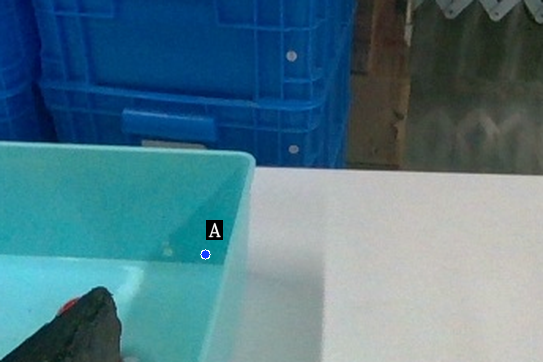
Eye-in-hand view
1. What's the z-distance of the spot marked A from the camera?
49.2 centimetres
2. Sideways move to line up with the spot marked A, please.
9.9 centimetres left
